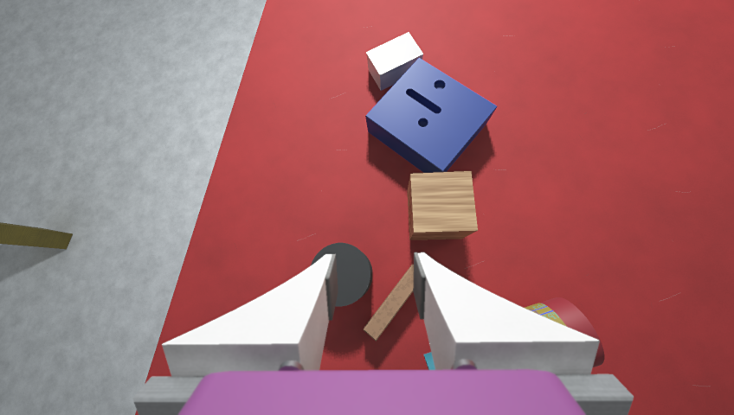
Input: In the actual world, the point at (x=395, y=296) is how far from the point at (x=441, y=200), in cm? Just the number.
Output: 8.6
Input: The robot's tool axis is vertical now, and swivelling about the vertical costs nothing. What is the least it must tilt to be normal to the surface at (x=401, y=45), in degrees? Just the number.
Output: 0
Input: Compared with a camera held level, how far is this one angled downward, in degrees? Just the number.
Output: 75
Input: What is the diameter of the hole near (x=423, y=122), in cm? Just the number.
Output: 0.9
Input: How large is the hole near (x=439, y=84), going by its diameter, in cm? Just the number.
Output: 1.1
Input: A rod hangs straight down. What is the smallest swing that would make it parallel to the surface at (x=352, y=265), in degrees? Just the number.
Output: 90
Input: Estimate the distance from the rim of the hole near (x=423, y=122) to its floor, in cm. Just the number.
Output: 0.5
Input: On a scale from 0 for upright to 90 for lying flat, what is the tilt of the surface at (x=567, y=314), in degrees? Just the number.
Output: 47
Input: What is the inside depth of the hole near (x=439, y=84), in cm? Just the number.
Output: 0.5
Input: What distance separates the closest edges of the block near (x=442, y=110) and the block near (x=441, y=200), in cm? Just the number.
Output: 0.7
